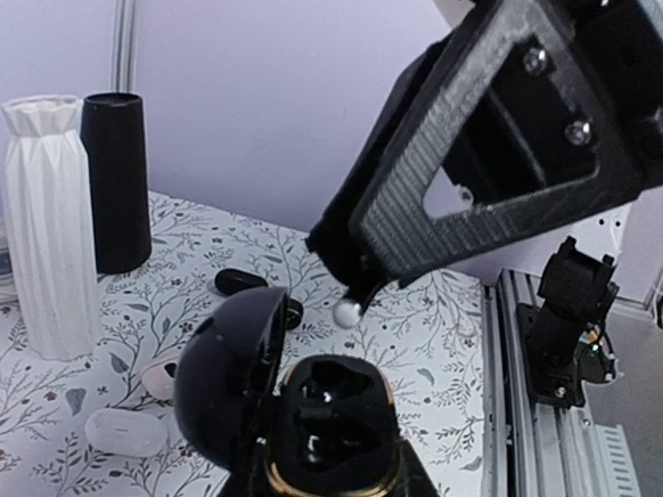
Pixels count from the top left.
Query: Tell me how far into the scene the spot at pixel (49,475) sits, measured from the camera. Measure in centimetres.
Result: Maybe 27.1 centimetres.
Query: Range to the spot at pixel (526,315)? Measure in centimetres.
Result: Somewhere near 58.1 centimetres.
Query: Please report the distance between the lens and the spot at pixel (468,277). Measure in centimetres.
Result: 67.3 centimetres or so.
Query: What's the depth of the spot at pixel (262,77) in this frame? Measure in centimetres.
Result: The depth is 68.9 centimetres.
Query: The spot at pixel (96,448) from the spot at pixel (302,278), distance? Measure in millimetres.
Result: Approximately 353 millimetres.
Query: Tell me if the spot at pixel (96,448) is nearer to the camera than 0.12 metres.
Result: nope
